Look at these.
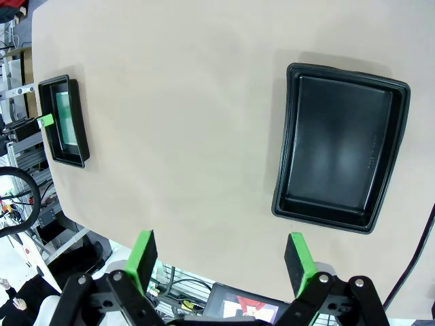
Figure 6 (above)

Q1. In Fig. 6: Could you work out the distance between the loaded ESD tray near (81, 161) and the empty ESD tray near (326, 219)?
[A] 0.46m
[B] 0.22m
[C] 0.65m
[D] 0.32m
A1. A

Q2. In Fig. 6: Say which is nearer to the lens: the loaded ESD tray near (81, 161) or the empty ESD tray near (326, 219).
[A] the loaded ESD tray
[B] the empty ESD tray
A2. B

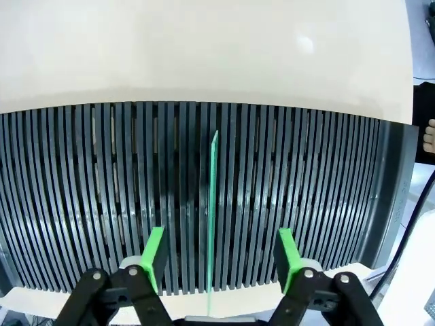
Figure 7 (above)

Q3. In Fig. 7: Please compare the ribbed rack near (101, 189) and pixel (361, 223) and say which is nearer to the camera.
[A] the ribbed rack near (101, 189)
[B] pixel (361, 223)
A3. A

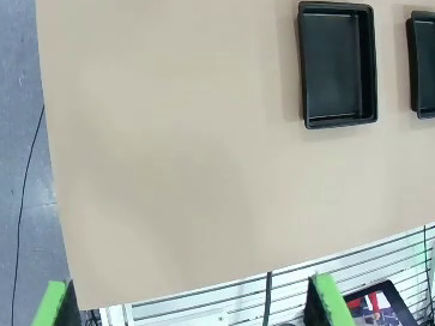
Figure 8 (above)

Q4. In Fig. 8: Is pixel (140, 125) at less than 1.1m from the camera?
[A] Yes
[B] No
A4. A

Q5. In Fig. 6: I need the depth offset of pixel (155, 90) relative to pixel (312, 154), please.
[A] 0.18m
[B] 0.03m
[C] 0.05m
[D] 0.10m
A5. C

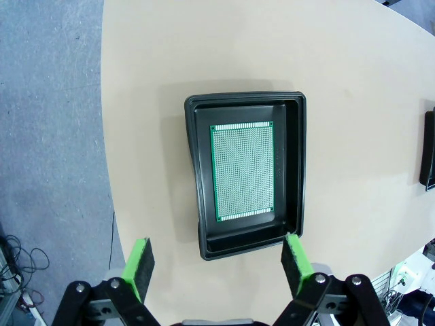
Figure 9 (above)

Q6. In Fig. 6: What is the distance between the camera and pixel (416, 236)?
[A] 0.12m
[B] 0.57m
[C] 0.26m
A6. C

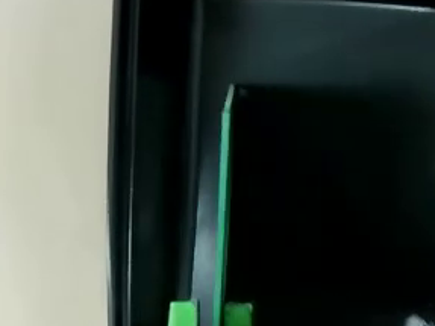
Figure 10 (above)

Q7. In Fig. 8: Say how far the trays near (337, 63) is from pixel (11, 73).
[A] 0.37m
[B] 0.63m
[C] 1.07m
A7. C

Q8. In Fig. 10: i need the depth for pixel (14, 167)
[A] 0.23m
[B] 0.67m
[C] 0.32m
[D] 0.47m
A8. C

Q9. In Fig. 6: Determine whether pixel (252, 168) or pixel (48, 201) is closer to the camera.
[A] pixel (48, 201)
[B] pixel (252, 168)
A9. B

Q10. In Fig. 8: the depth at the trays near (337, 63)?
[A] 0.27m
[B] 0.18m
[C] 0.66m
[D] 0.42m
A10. C

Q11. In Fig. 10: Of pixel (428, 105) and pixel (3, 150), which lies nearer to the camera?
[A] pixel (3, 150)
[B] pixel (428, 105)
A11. B

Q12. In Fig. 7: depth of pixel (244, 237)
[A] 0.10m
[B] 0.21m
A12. B

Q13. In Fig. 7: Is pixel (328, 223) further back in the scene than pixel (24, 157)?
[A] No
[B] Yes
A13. B

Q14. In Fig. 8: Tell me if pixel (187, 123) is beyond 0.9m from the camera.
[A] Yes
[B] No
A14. B

